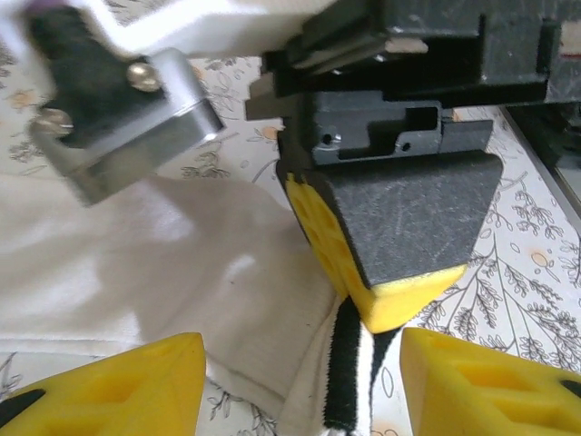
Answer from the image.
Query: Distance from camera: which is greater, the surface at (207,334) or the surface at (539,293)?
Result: the surface at (539,293)
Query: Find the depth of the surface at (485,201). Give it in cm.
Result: I'd say 10.8 cm.
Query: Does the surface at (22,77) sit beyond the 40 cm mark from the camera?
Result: No
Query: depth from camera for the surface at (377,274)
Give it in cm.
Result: Close to 10.1 cm.
